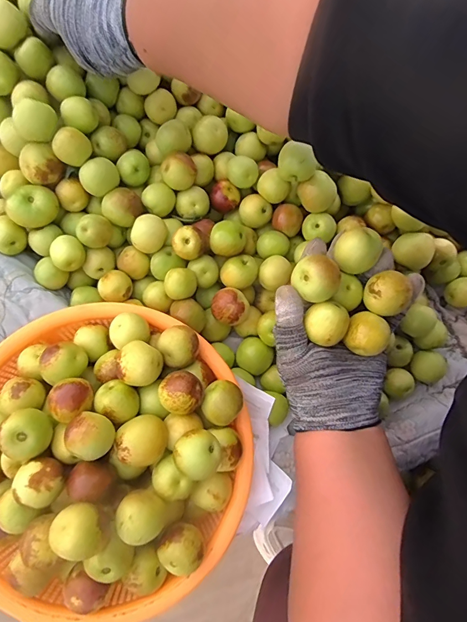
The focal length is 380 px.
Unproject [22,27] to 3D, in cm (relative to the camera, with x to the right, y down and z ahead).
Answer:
(-20.4, -27.4, 36.5)

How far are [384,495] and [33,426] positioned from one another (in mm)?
270

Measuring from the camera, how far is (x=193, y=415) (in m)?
0.323

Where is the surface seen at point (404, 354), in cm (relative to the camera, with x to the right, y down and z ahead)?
(18.6, 4.9, 41.9)

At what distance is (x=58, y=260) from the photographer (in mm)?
379

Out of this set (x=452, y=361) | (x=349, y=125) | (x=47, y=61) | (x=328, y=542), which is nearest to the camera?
(x=349, y=125)

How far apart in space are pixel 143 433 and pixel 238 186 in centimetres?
28.0

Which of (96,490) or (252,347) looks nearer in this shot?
(96,490)

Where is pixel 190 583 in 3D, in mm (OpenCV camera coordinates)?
(-35, 219, 297)

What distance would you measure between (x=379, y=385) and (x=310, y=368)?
0.066 metres

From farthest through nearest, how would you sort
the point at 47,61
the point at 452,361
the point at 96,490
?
the point at 452,361, the point at 47,61, the point at 96,490

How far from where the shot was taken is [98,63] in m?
0.337

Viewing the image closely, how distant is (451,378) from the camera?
1.438ft

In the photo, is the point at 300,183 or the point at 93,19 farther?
the point at 300,183

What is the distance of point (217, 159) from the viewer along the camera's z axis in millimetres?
434

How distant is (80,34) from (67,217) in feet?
0.546

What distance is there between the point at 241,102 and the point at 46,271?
0.854 feet

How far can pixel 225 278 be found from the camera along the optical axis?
40.2 centimetres

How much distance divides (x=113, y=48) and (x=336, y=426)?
1.186 feet

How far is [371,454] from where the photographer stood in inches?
11.54

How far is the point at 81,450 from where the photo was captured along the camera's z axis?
0.900ft

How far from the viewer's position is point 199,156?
42.5 cm
